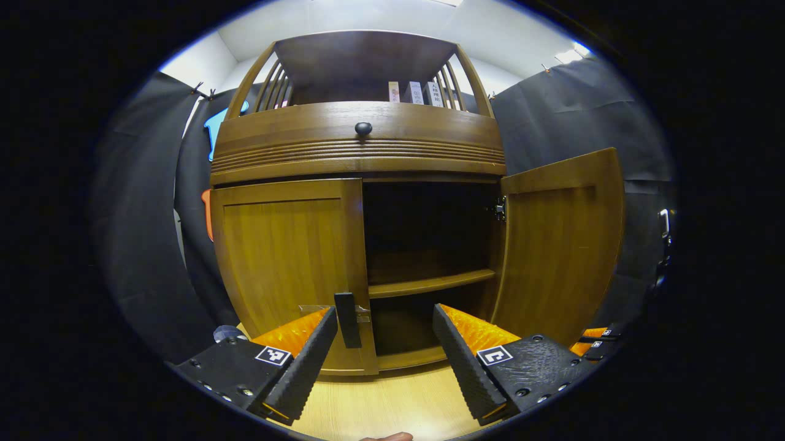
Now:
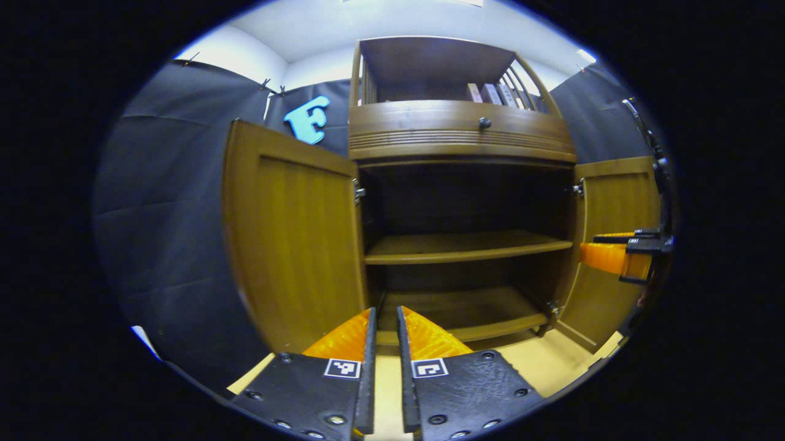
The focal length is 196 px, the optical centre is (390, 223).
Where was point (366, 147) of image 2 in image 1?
[225, 170]
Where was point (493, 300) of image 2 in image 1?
[410, 323]
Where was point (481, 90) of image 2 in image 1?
[403, 89]
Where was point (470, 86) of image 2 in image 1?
[390, 84]
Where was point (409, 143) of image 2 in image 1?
[270, 162]
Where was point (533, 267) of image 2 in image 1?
[454, 288]
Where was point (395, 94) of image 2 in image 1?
[311, 97]
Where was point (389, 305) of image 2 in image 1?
hidden
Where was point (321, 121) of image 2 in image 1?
hidden
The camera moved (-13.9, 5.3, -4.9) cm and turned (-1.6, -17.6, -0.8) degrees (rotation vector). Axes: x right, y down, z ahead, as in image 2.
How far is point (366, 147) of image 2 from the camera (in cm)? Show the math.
Match in image 1: (225, 170)
Lens distortion: too large to triangulate
Estimated depth ≈ 34.4 cm
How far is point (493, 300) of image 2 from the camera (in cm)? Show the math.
Match in image 1: (410, 323)
Lens distortion: too large to triangulate
Estimated depth ≈ 59.7 cm
